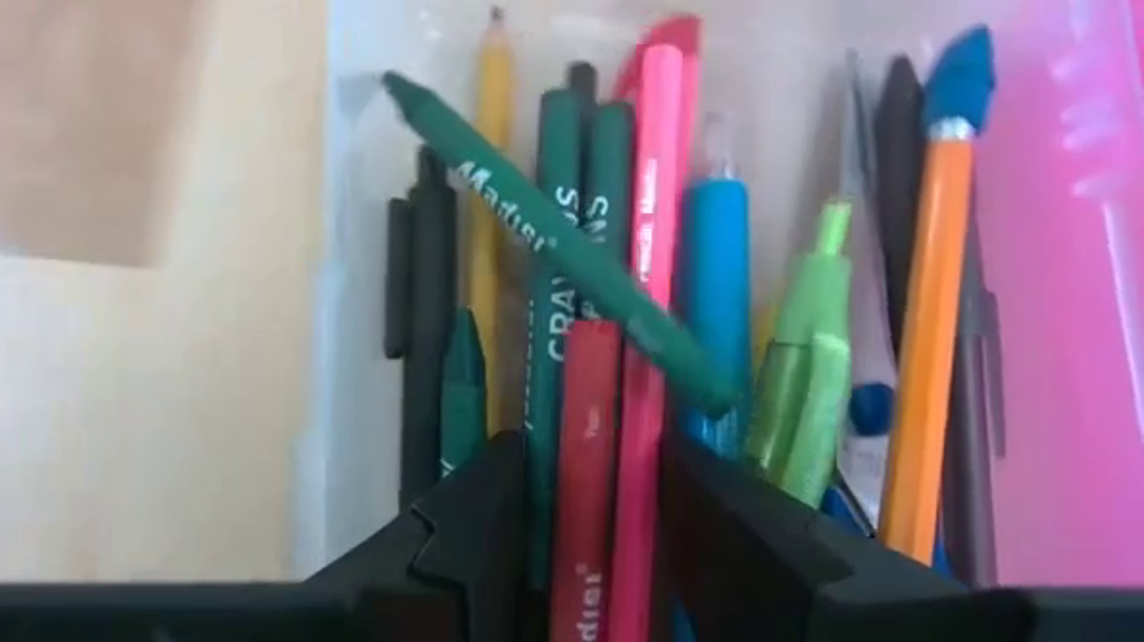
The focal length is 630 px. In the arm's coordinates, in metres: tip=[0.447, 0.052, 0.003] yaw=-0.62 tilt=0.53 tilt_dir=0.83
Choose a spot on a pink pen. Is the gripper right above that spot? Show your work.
Pink pen: at (641, 385)
Where the gripper would land: (591, 455)
Gap right in the image ≈ 0.006 m
Gap up in the image ≈ 0.012 m
Image right, in the arm's axes = (cos(yaw), sin(yaw)) = (cos(-0.62), sin(-0.62)) = (0.814, -0.581)
Image up, in the arm's axes = (-sin(yaw), cos(yaw)) = (0.581, 0.814)
Move = gap right · image right + gap up · image up = 0.006 · (0.814, -0.581) + 0.012 · (0.581, 0.814) = (0.012, 0.006) m
Target = tip + move = (0.447, 0.052) + (0.012, 0.006) = (0.459, 0.058) m
Distance to move = √(0.012² + 0.006²) = 0.013 m
Lined up (within 0.02 m)? 0.013 < 0.02, so yes
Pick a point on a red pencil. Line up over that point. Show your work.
Red pencil: at (583, 518)
Where the gripper would land: (591, 455)
Gap right in the image ≈ -0.003 m
Gap up in the image ≈ -0.010 m
Image right, in the arm's axes = (cos(yaw), sin(yaw)) = (cos(-0.62), sin(-0.62)) = (0.814, -0.581)
Image up, in the arm's axes = (-sin(yaw), cos(yaw)) = (0.581, 0.814)
Move = gap right · image right + gap up · image up = -0.003 · (0.814, -0.581) + (-0.010) · (0.581, 0.814) = (-0.008, -0.006) m
Target = tip + move = (0.447, 0.052) + (-0.008, -0.006) = (0.439, 0.046) m
Distance to move = √((-0.008)² + (-0.006)²) = 0.010 m
Lined up to begin with (within 0.02 m)? 0.010 < 0.02, so yes
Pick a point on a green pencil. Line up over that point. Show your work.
Green pencil: at (558, 239)
Where the gripper would land: (591, 455)
Gap right in the image ≈ -0.008 m
Gap up in the image ≈ 0.035 m
Image right, in the arm's axes = (cos(yaw), sin(yaw)) = (cos(-0.62), sin(-0.62)) = (0.814, -0.581)
Image up, in the arm's axes = (-sin(yaw), cos(yaw)) = (0.581, 0.814)
Move = gap right · image right + gap up · image up = -0.008 · (0.814, -0.581) + 0.035 · (0.581, 0.814) = (0.014, 0.033) m
Target = tip + move = (0.447, 0.052) + (0.014, 0.033) = (0.461, 0.085) m
Distance to move = √(0.014² + 0.033²) = 0.036 m
Lined up to begin with (within 0.02 m)? 0.036 ≥ 0.02, so no
